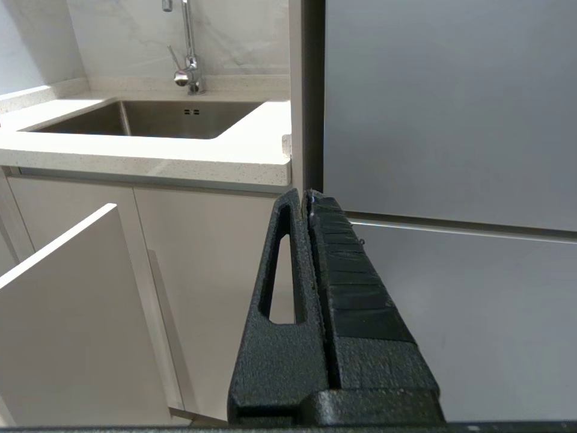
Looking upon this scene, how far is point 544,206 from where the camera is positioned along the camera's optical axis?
1.612 feet

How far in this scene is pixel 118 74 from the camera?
3.935 ft

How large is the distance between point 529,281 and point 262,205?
412 millimetres

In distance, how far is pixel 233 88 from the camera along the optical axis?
1132mm

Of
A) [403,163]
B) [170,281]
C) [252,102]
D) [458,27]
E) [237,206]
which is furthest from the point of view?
[252,102]

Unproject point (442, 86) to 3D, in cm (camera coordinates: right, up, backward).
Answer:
(18.1, 15.4, -46.1)

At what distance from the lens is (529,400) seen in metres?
0.622

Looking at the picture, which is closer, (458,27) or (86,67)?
(458,27)

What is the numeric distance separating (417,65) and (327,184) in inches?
7.50

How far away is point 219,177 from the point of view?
0.652m

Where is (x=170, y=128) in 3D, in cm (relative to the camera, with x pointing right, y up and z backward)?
(-36.0, 26.6, -115.7)

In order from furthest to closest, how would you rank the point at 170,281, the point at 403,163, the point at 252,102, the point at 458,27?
the point at 252,102 → the point at 170,281 → the point at 403,163 → the point at 458,27

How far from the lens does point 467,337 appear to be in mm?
598

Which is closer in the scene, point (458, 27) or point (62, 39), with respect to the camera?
point (458, 27)

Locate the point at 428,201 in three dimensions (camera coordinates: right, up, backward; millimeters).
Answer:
(189, 20, -528)

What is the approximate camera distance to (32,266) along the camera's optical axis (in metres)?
0.508

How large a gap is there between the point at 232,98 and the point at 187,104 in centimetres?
14.0

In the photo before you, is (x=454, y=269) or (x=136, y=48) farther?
(x=136, y=48)

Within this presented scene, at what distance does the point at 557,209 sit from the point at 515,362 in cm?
25.5

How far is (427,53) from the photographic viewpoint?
0.448 metres

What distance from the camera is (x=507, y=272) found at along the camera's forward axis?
535 millimetres

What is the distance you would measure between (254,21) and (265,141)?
0.531 meters

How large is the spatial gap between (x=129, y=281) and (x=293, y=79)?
47.8 centimetres
